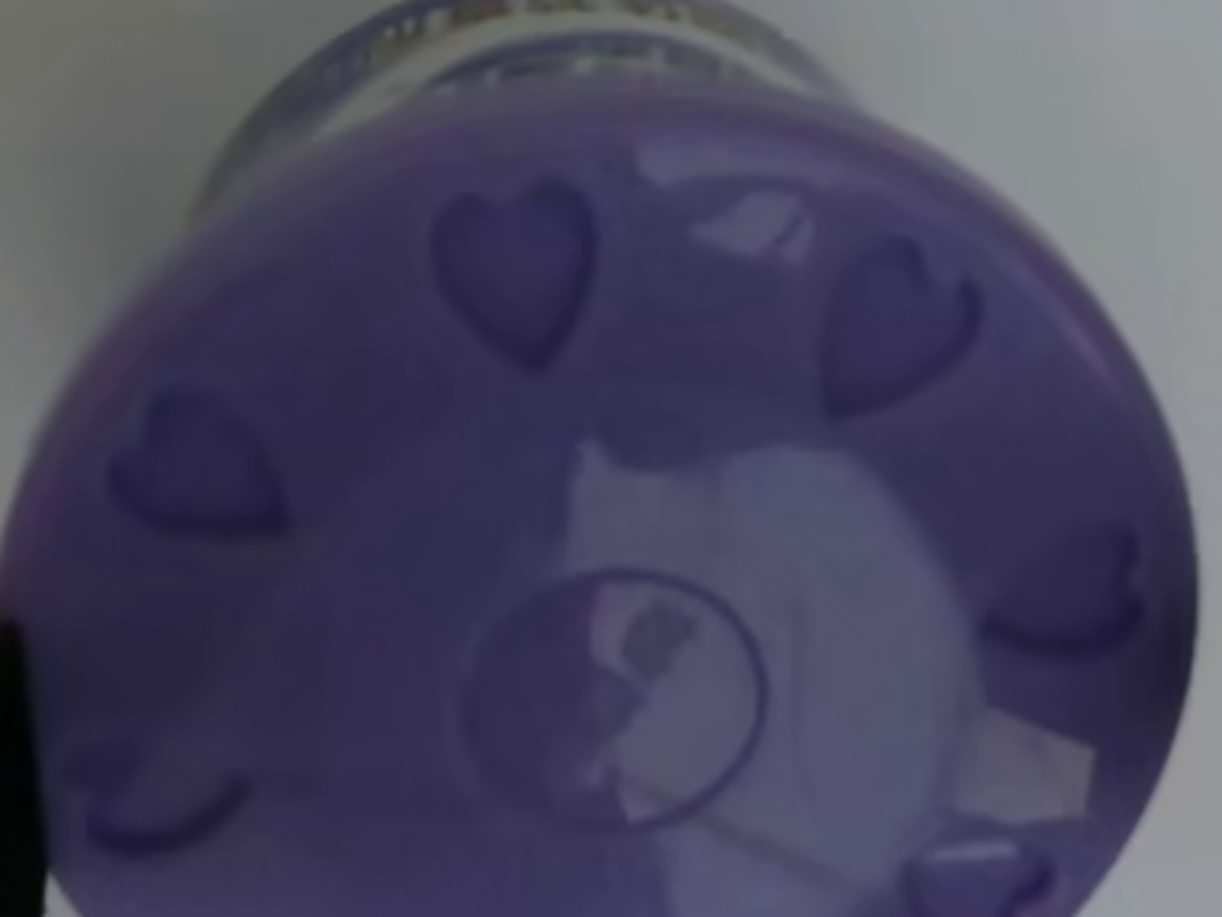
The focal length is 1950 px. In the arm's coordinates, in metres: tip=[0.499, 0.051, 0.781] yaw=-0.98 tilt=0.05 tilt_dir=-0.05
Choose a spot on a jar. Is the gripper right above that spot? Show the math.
Jar: at (609, 551)
Where the gripper would land: (644, 681)
Gap right in the picture ≈ -0.003 m
Gap up in the picture ≈ 0.015 m
Picture right, in the arm's axes = (cos(yaw), sin(yaw)) = (cos(-0.98), sin(-0.98)) = (0.557, -0.830)
Picture up, in the arm's axes = (-sin(yaw), cos(yaw)) = (0.830, 0.557)
Move = gap right × picture right + gap up × picture up = -0.003 × (0.557, -0.830) + 0.015 × (0.830, 0.557) = (0.011, 0.011) m
New position = tip + move = (0.499, 0.051) + (0.011, 0.011) = (0.510, 0.062) m
Length of the move = √(0.011² + 0.011²) = 0.016 m
Lined up (within 0.02 m)? 0.016 < 0.02, so yes
